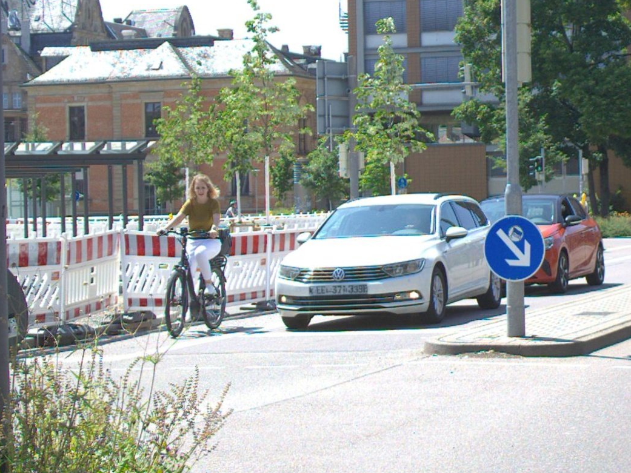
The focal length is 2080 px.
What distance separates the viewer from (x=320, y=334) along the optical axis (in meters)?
22.7

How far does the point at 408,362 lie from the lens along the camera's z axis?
59.9 feet

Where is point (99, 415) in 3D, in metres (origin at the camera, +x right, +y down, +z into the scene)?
(-0.90, 0.74, 8.66)

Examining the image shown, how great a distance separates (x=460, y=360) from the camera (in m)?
18.4

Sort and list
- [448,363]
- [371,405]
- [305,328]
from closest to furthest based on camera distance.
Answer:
[371,405] → [448,363] → [305,328]

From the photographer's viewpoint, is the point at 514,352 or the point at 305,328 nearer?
the point at 514,352

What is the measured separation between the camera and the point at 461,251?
23.7 m

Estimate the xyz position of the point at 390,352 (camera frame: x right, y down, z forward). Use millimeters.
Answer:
(712, 1102, 19847)

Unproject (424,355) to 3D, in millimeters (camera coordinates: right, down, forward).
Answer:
(992, 1087, 19013)

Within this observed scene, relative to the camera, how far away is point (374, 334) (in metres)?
22.3

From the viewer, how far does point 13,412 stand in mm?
8509

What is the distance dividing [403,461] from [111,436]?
3374 millimetres

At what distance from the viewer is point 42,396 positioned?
8.71 metres

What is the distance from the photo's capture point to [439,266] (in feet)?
75.3

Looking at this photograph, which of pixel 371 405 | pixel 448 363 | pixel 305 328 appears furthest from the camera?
pixel 305 328

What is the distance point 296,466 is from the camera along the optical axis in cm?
1150

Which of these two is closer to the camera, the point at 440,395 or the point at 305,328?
the point at 440,395

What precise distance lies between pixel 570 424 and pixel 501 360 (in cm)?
467

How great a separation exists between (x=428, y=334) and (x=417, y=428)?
8688 mm

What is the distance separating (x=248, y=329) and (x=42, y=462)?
50.6 ft

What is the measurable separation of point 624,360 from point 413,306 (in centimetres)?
472

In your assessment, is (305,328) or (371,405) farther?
(305,328)

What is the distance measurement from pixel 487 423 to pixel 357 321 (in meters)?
11.2
